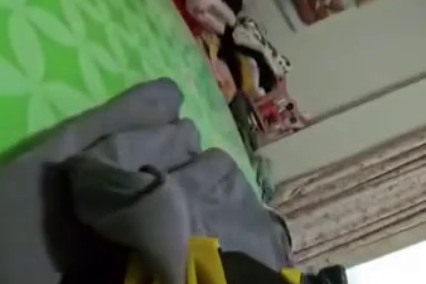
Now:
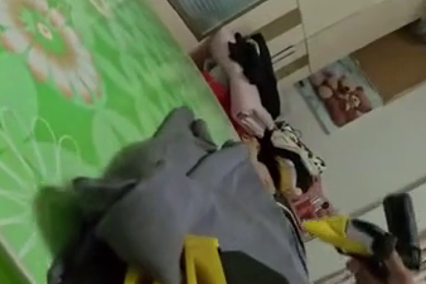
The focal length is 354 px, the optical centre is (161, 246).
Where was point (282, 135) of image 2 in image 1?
[245, 32]
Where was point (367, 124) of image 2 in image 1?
[338, 24]
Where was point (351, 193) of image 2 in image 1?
[317, 96]
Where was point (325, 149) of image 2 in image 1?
[291, 48]
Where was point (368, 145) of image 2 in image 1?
[337, 47]
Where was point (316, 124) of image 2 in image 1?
[282, 20]
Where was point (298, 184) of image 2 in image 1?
[260, 84]
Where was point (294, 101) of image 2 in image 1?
out of view
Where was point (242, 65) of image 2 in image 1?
out of view
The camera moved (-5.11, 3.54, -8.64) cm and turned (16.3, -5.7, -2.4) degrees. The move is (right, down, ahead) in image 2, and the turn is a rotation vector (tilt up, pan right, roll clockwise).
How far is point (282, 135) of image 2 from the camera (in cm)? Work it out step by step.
In image 1: (245, 32)
Lens distortion: too large to triangulate
Depth by eye ≈ 212.9 cm
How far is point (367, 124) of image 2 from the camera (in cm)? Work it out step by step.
In image 1: (338, 24)
Lens distortion: too large to triangulate
Depth by eye ≈ 235.3 cm
